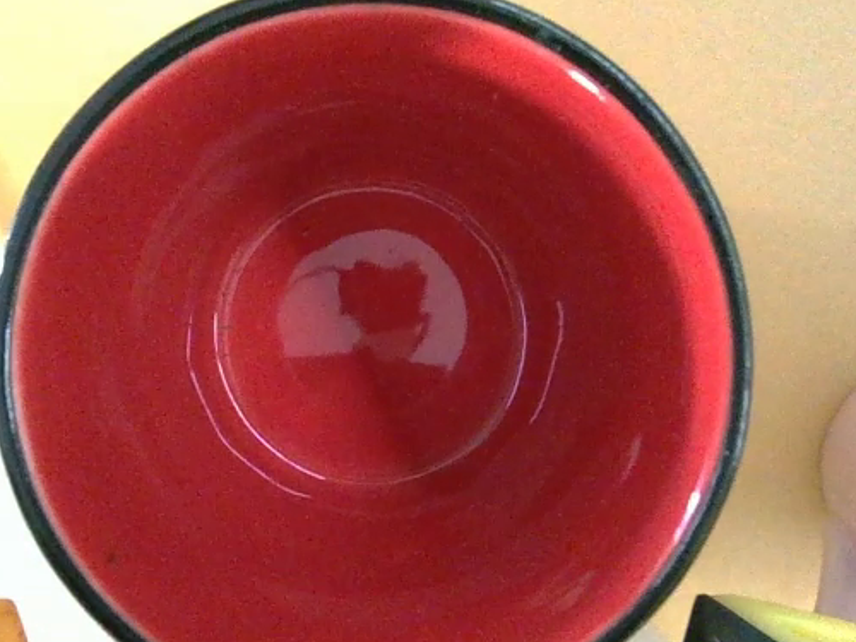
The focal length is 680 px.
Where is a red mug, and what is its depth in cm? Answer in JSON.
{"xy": [370, 324], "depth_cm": 15.1}
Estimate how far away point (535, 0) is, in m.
0.146
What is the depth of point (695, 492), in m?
0.079
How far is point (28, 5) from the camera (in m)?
0.152
